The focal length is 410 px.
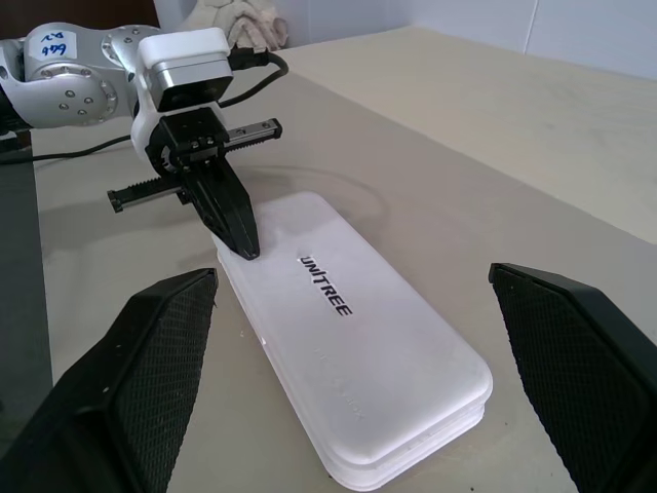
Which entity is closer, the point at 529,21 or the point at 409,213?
the point at 409,213

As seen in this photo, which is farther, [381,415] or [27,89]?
[27,89]

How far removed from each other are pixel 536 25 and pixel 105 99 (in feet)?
2.406

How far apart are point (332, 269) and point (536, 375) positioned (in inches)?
6.90

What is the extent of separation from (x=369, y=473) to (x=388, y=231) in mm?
193

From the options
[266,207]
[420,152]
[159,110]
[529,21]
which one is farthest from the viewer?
[529,21]

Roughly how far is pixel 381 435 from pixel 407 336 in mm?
56

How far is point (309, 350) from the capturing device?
0.208 meters

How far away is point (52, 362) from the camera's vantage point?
247 mm

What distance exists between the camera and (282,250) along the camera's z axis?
0.267 m

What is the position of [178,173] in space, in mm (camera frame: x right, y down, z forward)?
(-98, -48, 272)

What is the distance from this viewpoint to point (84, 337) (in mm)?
261

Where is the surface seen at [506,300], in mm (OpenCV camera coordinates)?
(43, 13, 95)

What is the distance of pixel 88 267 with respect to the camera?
12.37 inches

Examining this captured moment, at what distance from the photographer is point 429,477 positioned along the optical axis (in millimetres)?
178

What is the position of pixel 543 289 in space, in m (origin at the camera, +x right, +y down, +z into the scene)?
(0.043, 0.009, 0.079)

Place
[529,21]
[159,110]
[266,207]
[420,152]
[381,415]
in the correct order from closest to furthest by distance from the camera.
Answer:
[381,415], [159,110], [266,207], [420,152], [529,21]

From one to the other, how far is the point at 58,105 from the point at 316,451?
280 mm

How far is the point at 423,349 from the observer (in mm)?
205

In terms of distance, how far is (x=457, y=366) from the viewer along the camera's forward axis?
19.6cm

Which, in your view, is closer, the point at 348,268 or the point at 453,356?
the point at 453,356

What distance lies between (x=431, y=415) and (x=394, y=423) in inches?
0.65

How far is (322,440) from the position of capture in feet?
0.577
